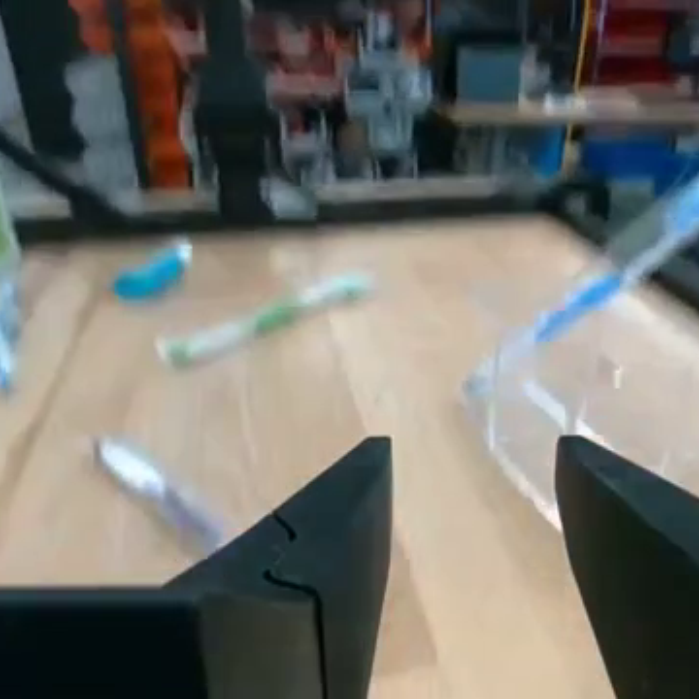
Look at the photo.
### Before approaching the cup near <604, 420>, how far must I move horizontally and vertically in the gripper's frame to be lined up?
10.7 cm right, then 12.0 cm down.

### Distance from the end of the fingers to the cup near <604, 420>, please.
29.9 cm.

